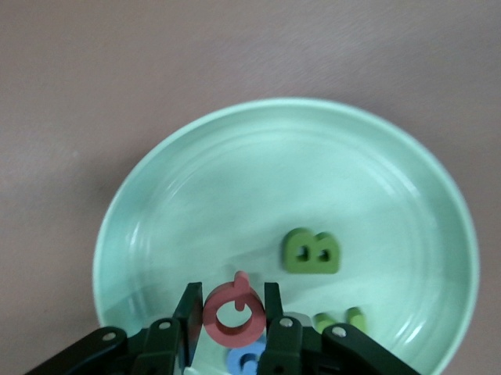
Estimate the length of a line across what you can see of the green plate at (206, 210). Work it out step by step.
Actual size ≈ 18.2 cm
Opposite edges: (112, 201), (477, 251)
Size in the image = √((477 − 112)² + (251 − 201)²) = 368 px
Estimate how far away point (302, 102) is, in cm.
13.5
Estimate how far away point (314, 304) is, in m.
0.182
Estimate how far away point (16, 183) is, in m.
0.170
